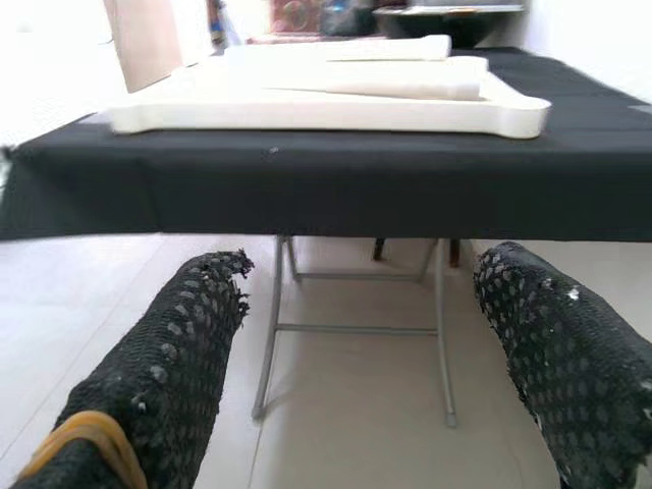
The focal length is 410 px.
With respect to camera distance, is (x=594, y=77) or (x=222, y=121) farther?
(x=594, y=77)

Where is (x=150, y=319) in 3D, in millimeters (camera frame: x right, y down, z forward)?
(-30, 14, 70)

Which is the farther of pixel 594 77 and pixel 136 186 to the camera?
pixel 594 77

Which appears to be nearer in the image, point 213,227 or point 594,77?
point 213,227

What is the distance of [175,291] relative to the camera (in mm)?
78

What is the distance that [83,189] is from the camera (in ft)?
1.510

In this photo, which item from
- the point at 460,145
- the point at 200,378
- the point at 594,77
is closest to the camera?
the point at 200,378

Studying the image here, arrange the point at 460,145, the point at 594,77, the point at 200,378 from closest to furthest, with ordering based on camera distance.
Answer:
the point at 200,378
the point at 460,145
the point at 594,77

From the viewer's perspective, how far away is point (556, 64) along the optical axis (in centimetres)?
86.2

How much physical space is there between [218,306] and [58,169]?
1.539 ft

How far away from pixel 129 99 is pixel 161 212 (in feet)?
0.463

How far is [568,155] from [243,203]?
1.128 ft

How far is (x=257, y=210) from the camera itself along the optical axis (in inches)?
18.05

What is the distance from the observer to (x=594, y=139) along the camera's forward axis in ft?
1.499

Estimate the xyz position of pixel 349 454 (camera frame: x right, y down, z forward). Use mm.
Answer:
(51, 445, 852)

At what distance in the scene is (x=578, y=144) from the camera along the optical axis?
0.443 meters

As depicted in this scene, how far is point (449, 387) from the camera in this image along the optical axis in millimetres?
943

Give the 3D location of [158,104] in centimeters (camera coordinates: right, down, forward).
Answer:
(-19.3, -15.7, 47.8)

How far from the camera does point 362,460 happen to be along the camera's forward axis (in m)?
0.840

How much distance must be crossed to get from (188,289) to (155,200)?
1.383 feet

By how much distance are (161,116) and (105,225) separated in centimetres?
14.2

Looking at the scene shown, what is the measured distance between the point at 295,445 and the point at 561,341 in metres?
0.916

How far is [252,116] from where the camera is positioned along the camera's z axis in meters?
0.481
